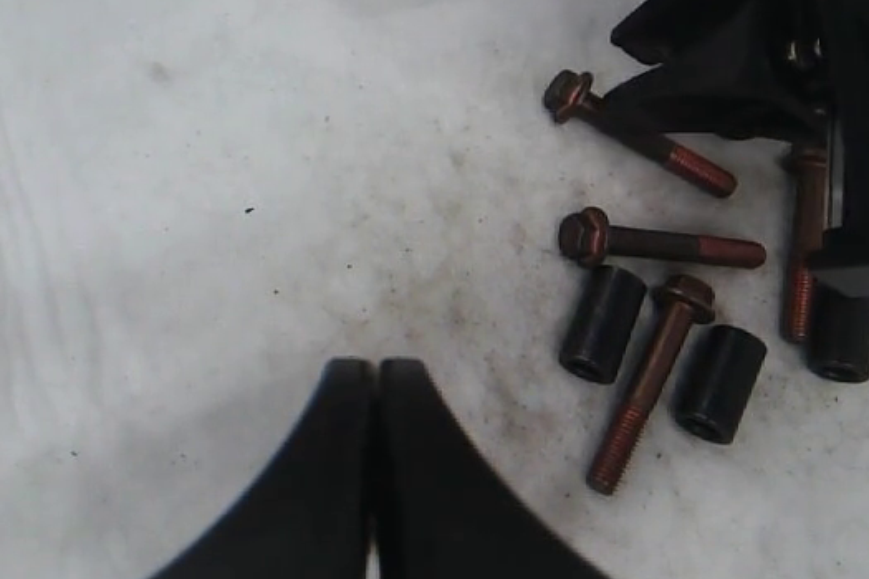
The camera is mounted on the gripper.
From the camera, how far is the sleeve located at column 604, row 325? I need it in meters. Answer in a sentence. The depth of the sleeve located at column 604, row 325 is 0.253 meters.
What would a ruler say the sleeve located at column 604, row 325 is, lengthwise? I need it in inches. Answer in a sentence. At its longest, the sleeve located at column 604, row 325 measures roughly 1.4 inches.
